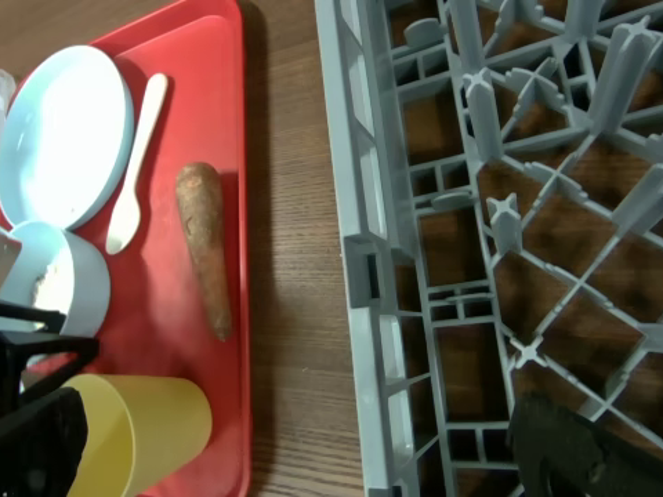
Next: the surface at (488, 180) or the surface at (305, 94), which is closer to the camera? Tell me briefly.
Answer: The nearer one is the surface at (488, 180).
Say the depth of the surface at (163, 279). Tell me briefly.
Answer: Approximately 34.3 cm.
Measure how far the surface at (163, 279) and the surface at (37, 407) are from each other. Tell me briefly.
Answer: Approximately 27.9 cm.
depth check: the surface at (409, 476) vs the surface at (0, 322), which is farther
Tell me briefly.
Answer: The surface at (0, 322) lies farther out.
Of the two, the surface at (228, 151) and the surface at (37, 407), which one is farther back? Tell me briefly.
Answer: The surface at (228, 151) is the more distant one.
